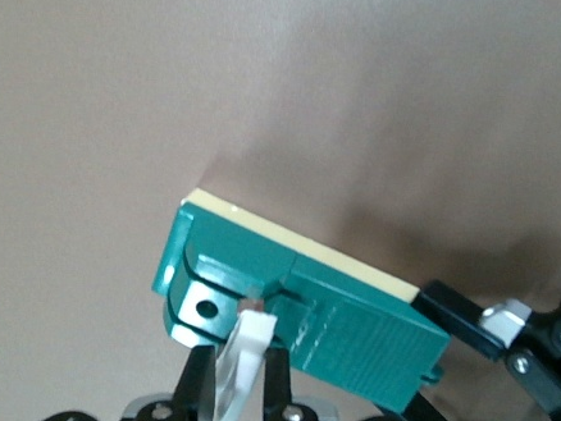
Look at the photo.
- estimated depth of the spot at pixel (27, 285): 0.26 meters
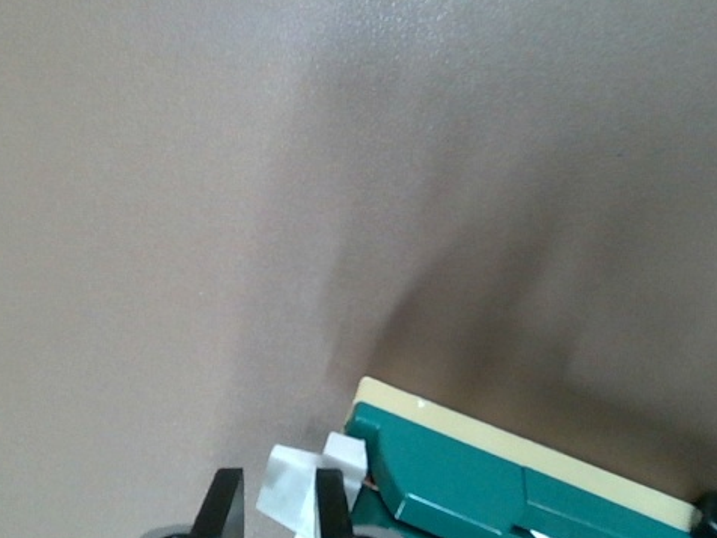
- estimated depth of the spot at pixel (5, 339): 0.21 meters
